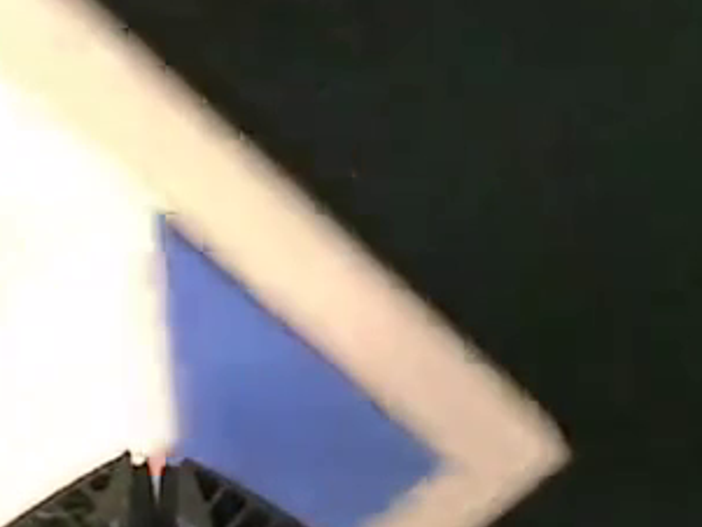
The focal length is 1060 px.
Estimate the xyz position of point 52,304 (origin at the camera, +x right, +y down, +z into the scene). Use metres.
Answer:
(-0.038, 0.005, 0.133)

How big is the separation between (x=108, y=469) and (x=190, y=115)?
0.043 metres

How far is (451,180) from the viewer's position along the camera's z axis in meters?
0.133

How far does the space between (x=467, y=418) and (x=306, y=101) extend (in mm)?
45

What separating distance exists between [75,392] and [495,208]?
59 millimetres

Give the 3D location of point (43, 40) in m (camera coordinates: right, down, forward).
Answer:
(-0.035, -0.026, 0.121)

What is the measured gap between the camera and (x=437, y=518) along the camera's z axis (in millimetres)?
142

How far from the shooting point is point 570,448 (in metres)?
0.146

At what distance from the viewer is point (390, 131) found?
5.12 inches

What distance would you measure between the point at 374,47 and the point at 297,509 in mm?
60

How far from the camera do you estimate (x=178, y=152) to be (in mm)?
127

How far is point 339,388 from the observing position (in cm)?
13.4

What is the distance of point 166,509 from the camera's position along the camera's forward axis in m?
0.121

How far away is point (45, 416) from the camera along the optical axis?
0.454 feet

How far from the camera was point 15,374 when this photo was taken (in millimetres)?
136

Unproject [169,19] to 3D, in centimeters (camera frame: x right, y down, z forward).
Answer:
(-2.1, -2.8, 12.4)

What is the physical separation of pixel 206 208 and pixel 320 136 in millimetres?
16

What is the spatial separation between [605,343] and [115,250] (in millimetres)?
64
